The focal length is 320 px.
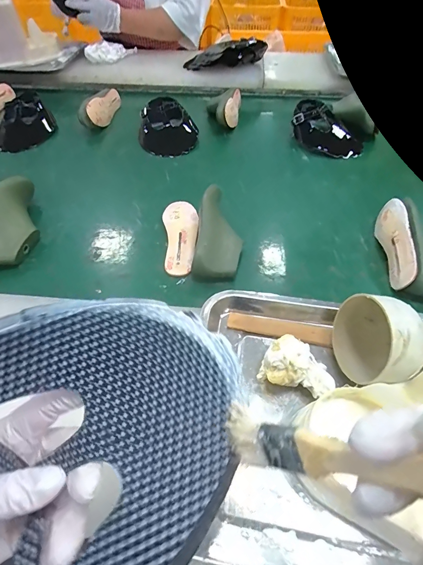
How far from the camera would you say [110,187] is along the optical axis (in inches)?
27.23

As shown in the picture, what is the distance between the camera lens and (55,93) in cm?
98.7

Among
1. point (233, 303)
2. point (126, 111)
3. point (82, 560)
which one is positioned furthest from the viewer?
point (126, 111)

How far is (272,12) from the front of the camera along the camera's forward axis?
1.564m

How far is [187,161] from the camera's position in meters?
0.727

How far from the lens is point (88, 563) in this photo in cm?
16.4

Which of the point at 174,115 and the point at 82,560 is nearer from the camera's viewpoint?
the point at 82,560

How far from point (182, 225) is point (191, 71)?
0.594 metres

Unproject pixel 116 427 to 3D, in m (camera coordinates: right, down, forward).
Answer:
(-0.054, 0.082, 0.182)

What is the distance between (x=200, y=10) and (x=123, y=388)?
1.206 metres

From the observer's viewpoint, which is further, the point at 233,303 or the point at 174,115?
the point at 174,115

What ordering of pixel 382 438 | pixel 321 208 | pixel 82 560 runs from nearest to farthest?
pixel 382 438
pixel 82 560
pixel 321 208

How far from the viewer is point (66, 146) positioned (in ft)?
2.654

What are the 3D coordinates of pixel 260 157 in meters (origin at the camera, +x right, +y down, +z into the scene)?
(0.114, -0.290, 0.744)

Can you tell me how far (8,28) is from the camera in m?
0.876

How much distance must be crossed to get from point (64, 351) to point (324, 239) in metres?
0.491

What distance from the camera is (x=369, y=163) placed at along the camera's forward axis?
71.6 centimetres

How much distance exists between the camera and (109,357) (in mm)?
190

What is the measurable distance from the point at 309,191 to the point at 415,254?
263mm

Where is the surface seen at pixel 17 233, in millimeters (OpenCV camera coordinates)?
(-327, -83, 541)

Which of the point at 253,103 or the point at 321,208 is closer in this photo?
the point at 321,208

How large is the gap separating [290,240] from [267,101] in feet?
1.831

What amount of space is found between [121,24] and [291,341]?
3.464ft
